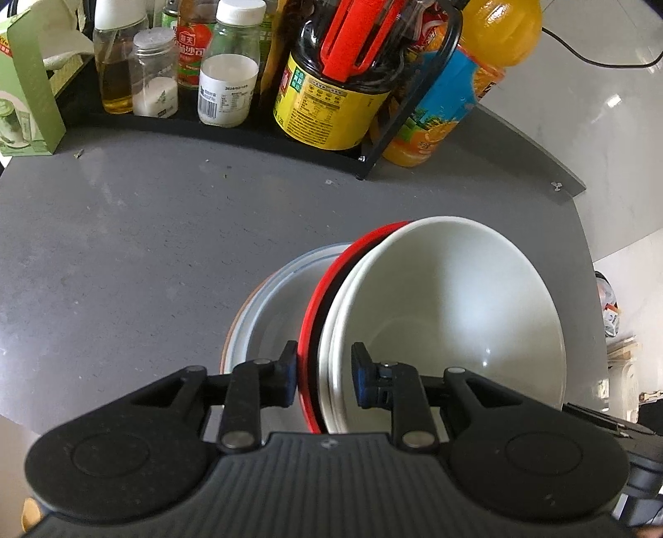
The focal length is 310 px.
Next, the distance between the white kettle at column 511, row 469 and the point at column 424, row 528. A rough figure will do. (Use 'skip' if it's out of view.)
skip
Where in the image can you see the grey counter? (Use 'skip' if it's out of view.)
column 125, row 248
Give me the range from the camera to the black rack at column 248, row 127. A rough figure will do. (Use 'skip' if it's out of view.)
29 cm
